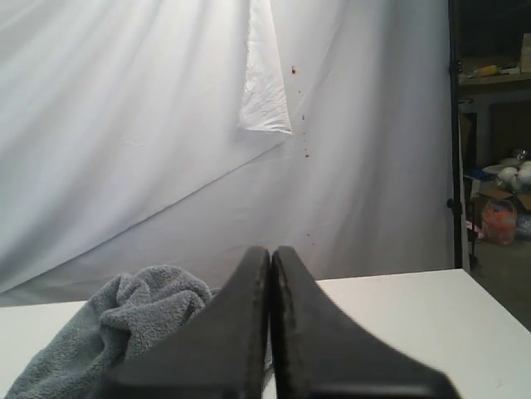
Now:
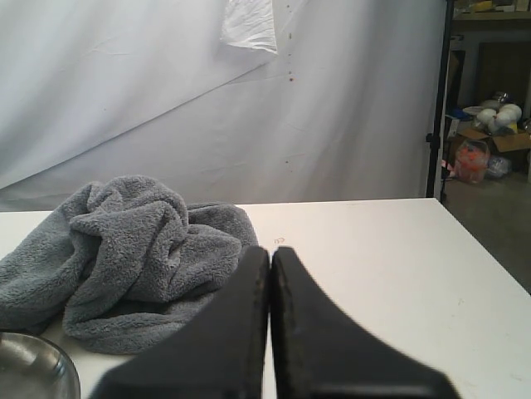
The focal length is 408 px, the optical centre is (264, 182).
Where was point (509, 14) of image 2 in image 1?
[515, 76]
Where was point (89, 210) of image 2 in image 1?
[118, 303]
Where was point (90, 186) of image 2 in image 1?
[119, 278]
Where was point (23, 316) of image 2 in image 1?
out of view
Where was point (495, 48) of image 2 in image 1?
[507, 109]
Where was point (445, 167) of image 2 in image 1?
[471, 229]
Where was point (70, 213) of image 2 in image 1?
[99, 306]
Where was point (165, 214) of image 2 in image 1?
[191, 304]
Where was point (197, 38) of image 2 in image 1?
[216, 125]
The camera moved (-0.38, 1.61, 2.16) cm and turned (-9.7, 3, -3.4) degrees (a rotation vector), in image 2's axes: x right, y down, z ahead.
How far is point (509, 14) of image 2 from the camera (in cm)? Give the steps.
In image 1: (515, 76)
Lens distortion: small
Corrected for the turn = (515, 76) rotated by (9.7, -3, 3.4) degrees = (508, 18)
Parallax in y = 18 - 14 = 4 px, too small to triangulate
Estimated depth ≈ 306.7 cm
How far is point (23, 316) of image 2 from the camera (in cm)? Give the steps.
In image 1: out of view, so can't triangulate
Estimated depth ≈ 40.7 cm
